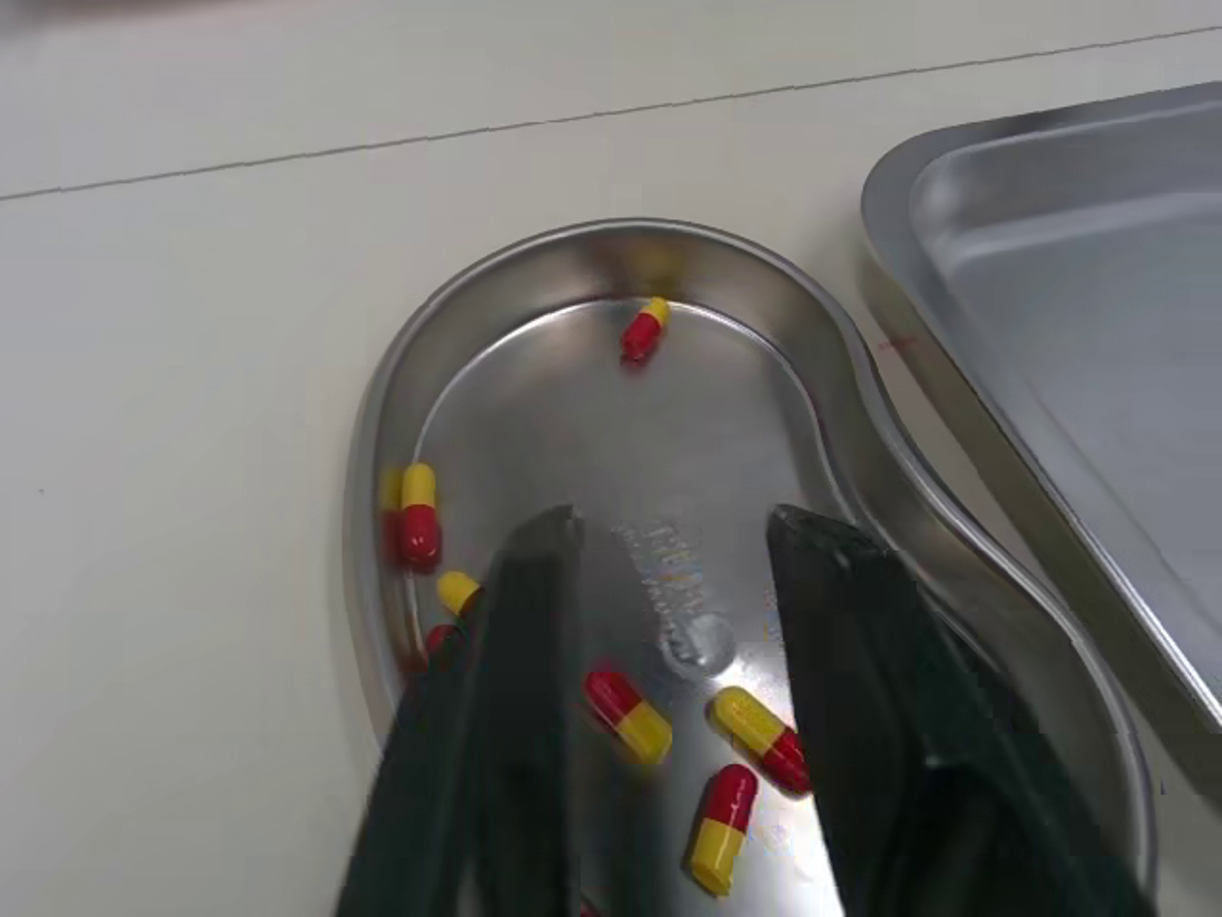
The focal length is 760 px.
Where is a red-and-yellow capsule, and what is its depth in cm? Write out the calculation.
Location: (625, 711)
Opposite edges: (592, 672), (664, 755)
Size in the image = √((664 - 592)² + (755 - 672)²) = 110 px
Physical size ≈ 2.0 cm
Depth = focal length · physical size / size in the image = 760 · 2.0 / 110 = 13.8 cm
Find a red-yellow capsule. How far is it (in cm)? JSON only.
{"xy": [638, 342], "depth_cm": 18.1}
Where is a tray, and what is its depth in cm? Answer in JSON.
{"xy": [757, 409], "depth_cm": 17.6}
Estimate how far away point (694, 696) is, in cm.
14.4
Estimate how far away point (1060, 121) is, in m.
0.209
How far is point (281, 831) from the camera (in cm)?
12.5
